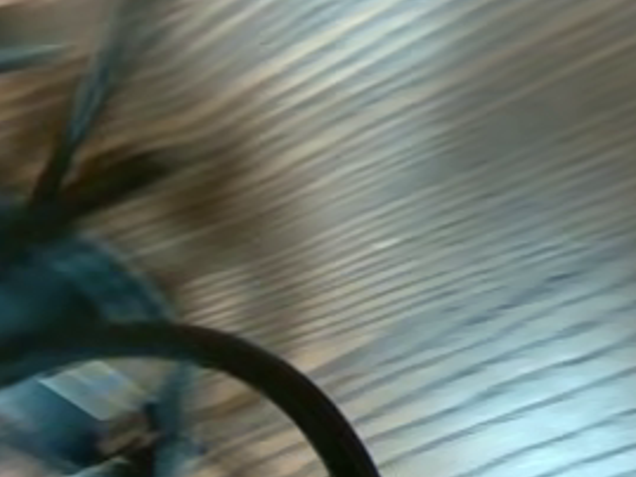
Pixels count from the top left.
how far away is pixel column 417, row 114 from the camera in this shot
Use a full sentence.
The camera depth at pixel column 417, row 114 is 179 mm.
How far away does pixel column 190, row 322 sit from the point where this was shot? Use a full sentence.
In camera coordinates, pixel column 190, row 322 has a depth of 216 mm.
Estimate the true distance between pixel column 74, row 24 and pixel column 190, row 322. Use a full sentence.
The direct distance between pixel column 74, row 24 and pixel column 190, row 322 works out to 82 mm.
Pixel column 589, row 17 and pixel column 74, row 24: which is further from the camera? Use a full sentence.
In this photo, of pixel column 589, row 17 and pixel column 74, row 24, the more distant one is pixel column 74, row 24.
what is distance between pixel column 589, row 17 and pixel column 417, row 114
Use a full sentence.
The distance from pixel column 589, row 17 to pixel column 417, row 114 is 44 mm.
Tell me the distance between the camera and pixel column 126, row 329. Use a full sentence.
The photo places pixel column 126, row 329 at a depth of 220 mm.
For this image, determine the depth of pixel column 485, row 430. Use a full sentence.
The camera depth at pixel column 485, row 430 is 207 mm.
